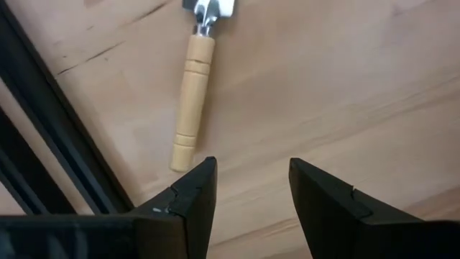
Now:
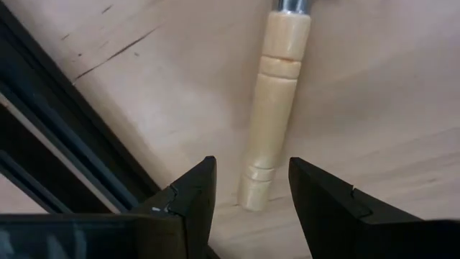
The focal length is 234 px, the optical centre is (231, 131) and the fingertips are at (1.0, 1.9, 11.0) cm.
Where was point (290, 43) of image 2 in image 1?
[201, 52]
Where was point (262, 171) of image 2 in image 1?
[187, 138]
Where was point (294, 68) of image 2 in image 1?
[206, 68]
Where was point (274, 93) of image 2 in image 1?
[192, 83]
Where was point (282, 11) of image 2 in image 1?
[197, 35]
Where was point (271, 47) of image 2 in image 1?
[190, 55]
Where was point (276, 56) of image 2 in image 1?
[193, 60]
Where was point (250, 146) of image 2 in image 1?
[178, 120]
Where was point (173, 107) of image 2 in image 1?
[129, 99]
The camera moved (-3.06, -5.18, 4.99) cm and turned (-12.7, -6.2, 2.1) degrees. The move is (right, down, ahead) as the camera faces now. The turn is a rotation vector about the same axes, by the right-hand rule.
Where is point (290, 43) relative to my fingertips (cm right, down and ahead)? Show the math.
Match in image 1: (201, 52)
Lens distortion: small
With the camera's turn undone = (201, 52) rotated by (12.7, 6.2, -2.1) degrees = (221, -10)
Disparity in x = 221 − 290 = -69 px
Pixels from centre = 221 − 231 = -10 px
Depth = (focal length × move right − pixels from centre × move ahead) / disparity = (234 × (-3.06) − (-10) × 4.99) / (-69) = (-716.04 − (-49.9)) / (-69) = -666.14 / (-69) = 9.7 cm
Right of the camera = (x − centre x) × depth / focal length = (290 − 231) × 9.7 / 234 = 2.4 cm
Down from the camera = (y − centre y) × depth / focal length = (43 − 131) × 9.7 / 234 = -3.6 cm
From the fingertips = (right, down, depth) − fingertips = (2.4, -3.6, 9.7) − (1.0, 1.9, 11.0) = (1.4, -5.5, -1.3) cm
Between the fingers? no
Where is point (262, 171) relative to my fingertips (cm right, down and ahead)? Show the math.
Match in image 1: (187, 138)
Lens distortion: small
With the camera's turn undone = (187, 138) rotated by (12.7, 6.2, -2.1) degrees = (212, 87)
Disparity in y = 87 − 171 = -84 px
Pixels from centre = 87 − 131 = -44 px
Depth = (focal length × move down − pixels from centre × move ahead) / disparity = (234 × (-5.18) − (-44) × 4.99) / (-84) = (-1212.12 − (-219.56)) / (-84) = -992.56 / (-84) = 11.8 cm
Right of the camera = (x − centre x) × depth / focal length = (262 − 231) × 11.8 / 234 = 1.6 cm
Down from the camera = (y − centre y) × depth / focal length = (171 − 131) × 11.8 / 234 = 2.0 cm
From the fingertips = (right, down, depth) − fingertips = (1.6, 2.0, 11.8) − (1.0, 1.9, 11.0) = (0.6, 0.1, 0.8) cm
Between the fingers? maybe
